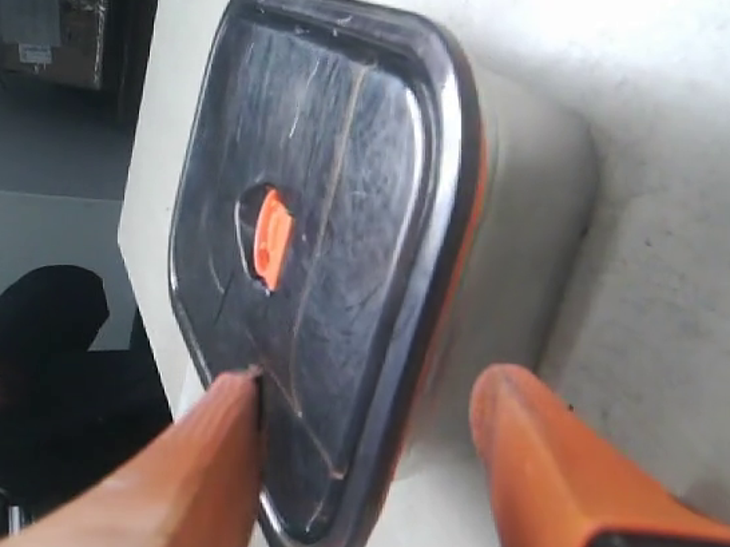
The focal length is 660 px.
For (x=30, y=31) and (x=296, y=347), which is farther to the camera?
(x=30, y=31)

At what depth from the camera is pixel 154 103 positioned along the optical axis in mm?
761

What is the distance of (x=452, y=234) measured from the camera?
141 mm

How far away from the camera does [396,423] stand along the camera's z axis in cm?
15.3

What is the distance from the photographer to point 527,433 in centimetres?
9.5

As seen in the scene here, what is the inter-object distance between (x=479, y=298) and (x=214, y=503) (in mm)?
107

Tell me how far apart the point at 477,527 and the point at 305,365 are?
9.5 cm

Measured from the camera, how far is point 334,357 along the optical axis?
0.173 meters

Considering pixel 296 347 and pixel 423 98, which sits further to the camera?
pixel 296 347

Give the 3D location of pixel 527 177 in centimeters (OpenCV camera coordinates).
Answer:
(4.3, -2.5, 17.2)

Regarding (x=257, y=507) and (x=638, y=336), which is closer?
(x=257, y=507)

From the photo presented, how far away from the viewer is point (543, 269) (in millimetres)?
191

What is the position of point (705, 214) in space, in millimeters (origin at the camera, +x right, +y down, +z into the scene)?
(86, -15, 165)

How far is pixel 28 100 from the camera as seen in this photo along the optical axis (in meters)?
1.870

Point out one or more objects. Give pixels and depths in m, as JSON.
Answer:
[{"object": "orange seal", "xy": [472, 214], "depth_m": 0.142}]

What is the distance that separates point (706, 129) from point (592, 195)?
0.036 m

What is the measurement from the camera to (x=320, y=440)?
0.579 feet

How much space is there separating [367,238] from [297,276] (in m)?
0.041
